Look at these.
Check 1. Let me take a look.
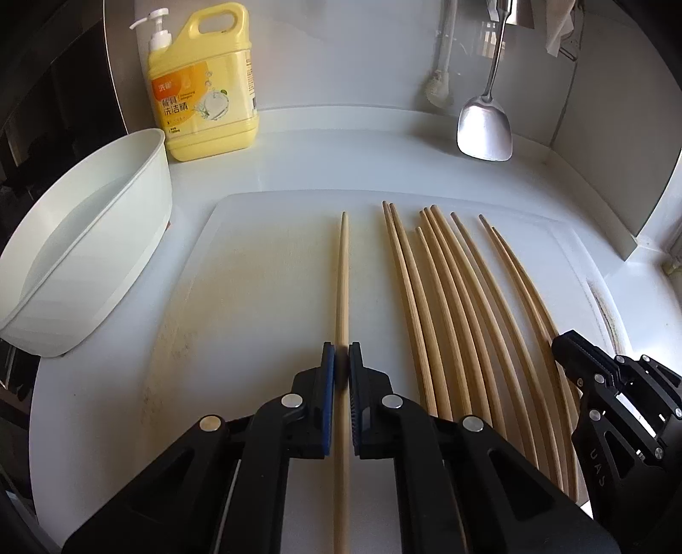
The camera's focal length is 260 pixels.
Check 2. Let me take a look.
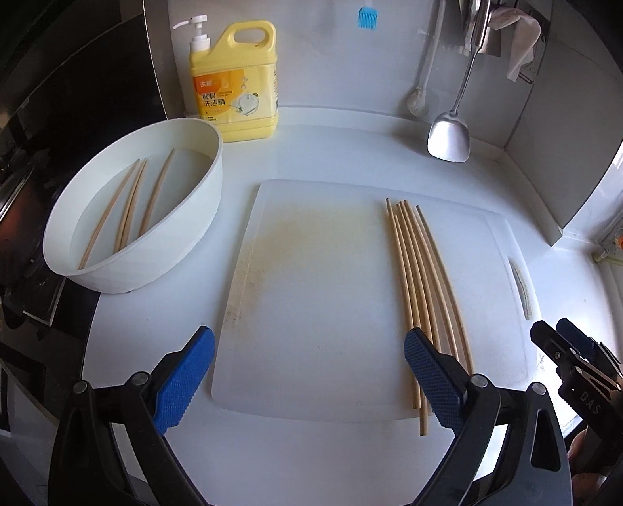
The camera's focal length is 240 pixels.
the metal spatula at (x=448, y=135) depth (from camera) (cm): 36.1
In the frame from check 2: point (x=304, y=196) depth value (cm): 29.9
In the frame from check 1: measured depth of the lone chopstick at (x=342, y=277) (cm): 16.0
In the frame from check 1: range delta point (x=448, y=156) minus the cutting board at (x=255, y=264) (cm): 14.1
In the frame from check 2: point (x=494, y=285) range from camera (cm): 23.9
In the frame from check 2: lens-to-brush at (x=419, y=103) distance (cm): 37.5
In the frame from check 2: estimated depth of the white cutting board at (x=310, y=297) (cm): 22.3
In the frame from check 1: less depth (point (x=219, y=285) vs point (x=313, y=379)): point (x=313, y=379)
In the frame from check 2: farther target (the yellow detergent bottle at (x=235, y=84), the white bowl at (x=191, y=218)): yellow detergent bottle
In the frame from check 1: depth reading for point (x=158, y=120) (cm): 24.1
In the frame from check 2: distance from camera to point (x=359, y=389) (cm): 17.7
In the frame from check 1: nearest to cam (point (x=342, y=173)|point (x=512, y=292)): point (x=512, y=292)
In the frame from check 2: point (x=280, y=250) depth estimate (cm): 25.1
